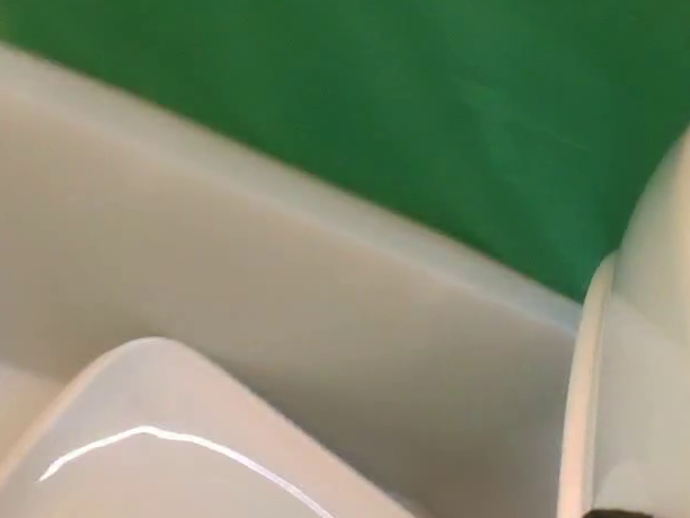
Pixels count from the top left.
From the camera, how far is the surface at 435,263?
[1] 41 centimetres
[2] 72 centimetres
[1] 41 centimetres
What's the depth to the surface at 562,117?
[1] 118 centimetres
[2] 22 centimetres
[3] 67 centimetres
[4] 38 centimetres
[4] 38 centimetres
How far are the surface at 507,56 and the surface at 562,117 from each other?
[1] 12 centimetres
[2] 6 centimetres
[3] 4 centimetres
[3] 4 centimetres
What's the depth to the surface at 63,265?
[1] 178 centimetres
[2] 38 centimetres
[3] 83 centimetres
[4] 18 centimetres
[2] 38 centimetres
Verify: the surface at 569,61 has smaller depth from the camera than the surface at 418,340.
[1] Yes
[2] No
[1] Yes
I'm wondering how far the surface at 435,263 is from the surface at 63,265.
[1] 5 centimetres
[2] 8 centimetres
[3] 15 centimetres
[3] 15 centimetres
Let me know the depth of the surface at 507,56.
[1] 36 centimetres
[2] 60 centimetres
[1] 36 centimetres
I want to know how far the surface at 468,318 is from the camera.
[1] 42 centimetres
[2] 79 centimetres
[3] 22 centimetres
[1] 42 centimetres
